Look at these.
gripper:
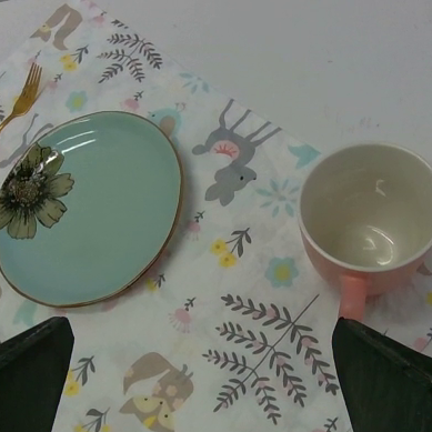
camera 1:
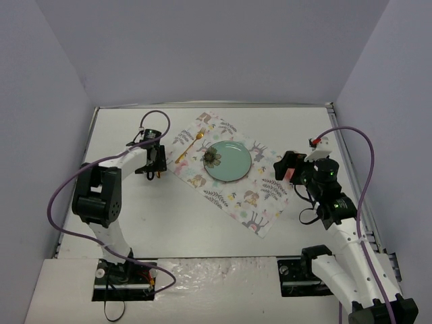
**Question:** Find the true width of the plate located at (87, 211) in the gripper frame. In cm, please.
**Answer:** About 19.9 cm.

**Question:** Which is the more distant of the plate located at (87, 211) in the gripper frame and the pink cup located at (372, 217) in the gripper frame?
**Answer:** The plate.

